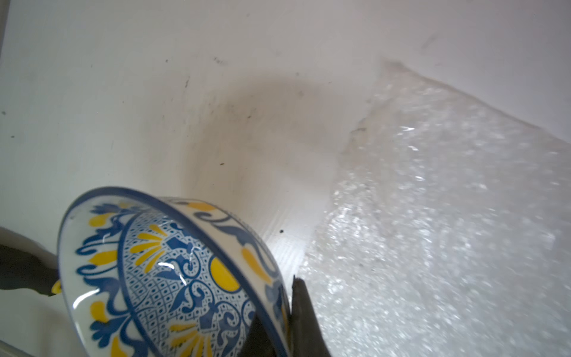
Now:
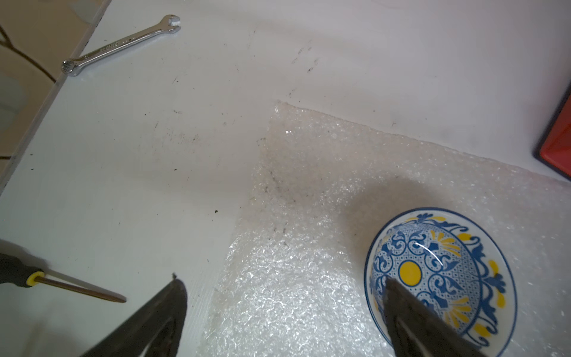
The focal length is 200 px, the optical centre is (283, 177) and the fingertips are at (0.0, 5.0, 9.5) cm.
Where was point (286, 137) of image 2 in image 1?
[398, 136]
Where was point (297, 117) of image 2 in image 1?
[427, 103]
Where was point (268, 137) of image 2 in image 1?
[369, 130]
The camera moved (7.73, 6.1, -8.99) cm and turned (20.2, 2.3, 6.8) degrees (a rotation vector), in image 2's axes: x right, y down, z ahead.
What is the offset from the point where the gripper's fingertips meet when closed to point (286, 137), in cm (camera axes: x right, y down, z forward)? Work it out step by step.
In image 1: (398, 136)
Lens distortion: small
Without the rotation = (398, 136) rotated by (-20.2, -2.3, -6.8) degrees = (384, 195)
Disparity in x = 384 - 286 = 98 px
Pixels from centre = 384 - 283 = 101 px
Depth = (focal length * move right - pixels from centre * move ahead) / disparity = (200 * 7.73 - 101 * (-8.99)) / 98 = (1546 - (-907.99)) / 98 = 2453.99 / 98 = 25.0 cm
Right of the camera ~ 0.3 cm
Down from the camera ~ -4.7 cm
From the fingertips = (right, down, depth) - fingertips = (0.3, -4.7, 25.0) - (0.0, 5.0, 9.5) = (0.3, -9.7, 15.5) cm
Between the fingers? no
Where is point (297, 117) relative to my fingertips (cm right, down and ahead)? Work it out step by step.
In image 1: (427, 103)
Lens distortion: small
Without the rotation = (427, 103) rotated by (-20.2, -2.3, -6.8) degrees = (400, 163)
Disparity in x = 400 - 297 = 103 px
Pixels from centre = 400 - 283 = 117 px
Depth = (focal length * move right - pixels from centre * move ahead) / disparity = (200 * 7.73 - 117 * (-8.99)) / 103 = (1546 - (-1051.83)) / 103 = 2597.83 / 103 = 25.2 cm
Right of the camera ~ 1.7 cm
Down from the camera ~ -7.0 cm
From the fingertips = (right, down, depth) - fingertips = (1.7, -7.0, 25.2) - (0.0, 5.0, 9.5) = (1.7, -12.0, 15.7) cm
Between the fingers? no
